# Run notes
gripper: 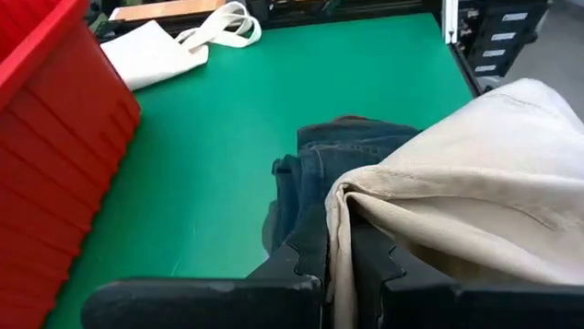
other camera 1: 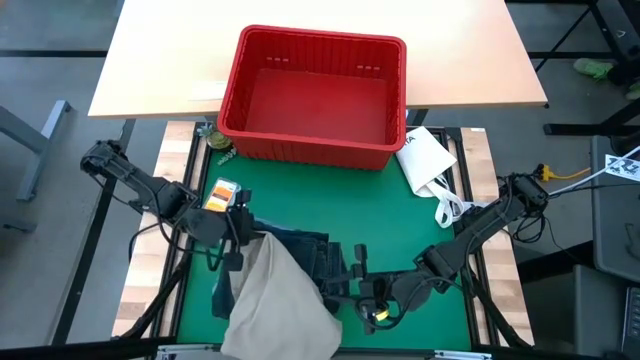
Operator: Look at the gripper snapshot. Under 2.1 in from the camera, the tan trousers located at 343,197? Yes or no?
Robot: No
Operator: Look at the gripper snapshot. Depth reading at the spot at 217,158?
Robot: About 18.5 in
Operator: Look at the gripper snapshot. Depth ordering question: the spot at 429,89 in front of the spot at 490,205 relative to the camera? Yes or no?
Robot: No
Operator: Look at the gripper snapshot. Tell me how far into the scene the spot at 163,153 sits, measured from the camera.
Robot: About 19.2 in
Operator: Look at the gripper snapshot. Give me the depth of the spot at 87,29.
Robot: About 15.6 in
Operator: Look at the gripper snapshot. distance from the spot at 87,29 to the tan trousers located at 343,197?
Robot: About 18.1 in
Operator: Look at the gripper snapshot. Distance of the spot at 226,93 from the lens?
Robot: About 21.6 in
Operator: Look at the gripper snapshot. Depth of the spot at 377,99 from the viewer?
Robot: About 19.8 in
